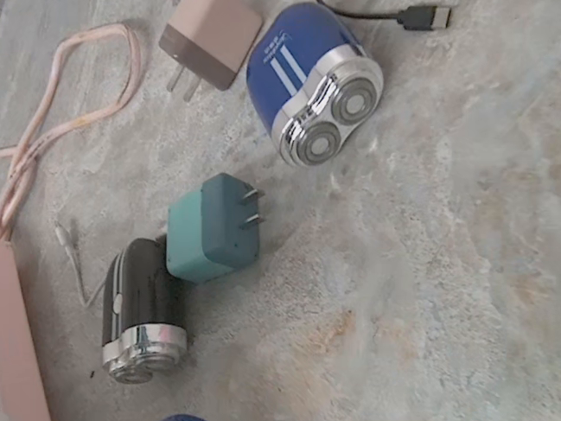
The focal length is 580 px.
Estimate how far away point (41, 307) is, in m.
0.457
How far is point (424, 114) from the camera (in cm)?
25.0
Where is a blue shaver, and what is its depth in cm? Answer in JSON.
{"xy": [315, 76], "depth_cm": 25.0}
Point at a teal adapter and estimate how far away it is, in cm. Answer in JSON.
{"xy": [218, 213], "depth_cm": 29.0}
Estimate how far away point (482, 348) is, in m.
0.212
